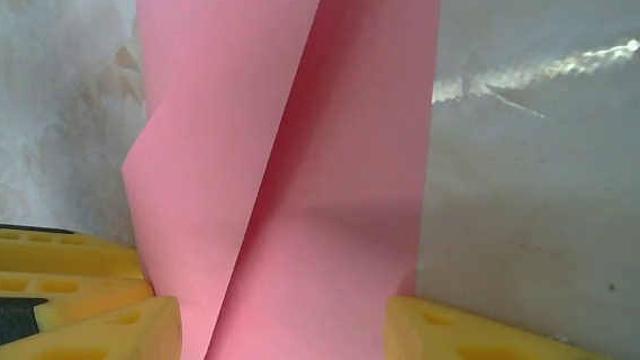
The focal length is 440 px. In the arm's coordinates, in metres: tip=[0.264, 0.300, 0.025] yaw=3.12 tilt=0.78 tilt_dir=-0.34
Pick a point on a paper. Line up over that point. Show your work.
Paper: at (228, 9)
Spot straight below the gripper: (328, 288)
Offset right in the picture ≈ -0.027 m
Offset up in the picture ≈ 0.064 m
Picture right, in the arm's axes = (cos(yaw), sin(yaw)) = (cos(3.12), sin(3.12)) = (-1.000, 0.022)
Picture up, in the arm's axes = (-sin(yaw), cos(yaw)) = (-0.022, -1.000)
Move = offset right * picture right + offset up * picture up = -0.027 * (-1.000, 0.022) + 0.064 * (-0.022, -1.000) = (0.026, -0.065) m
Target = tip + move = (0.264, 0.300) + (0.026, -0.065) = (0.290, 0.235) m
Length of the move = sqrt(0.026^2 + (-0.065)^2) = 0.070 m
Lined up already (within 0.02 m)? 0.070 >= 0.02, so no
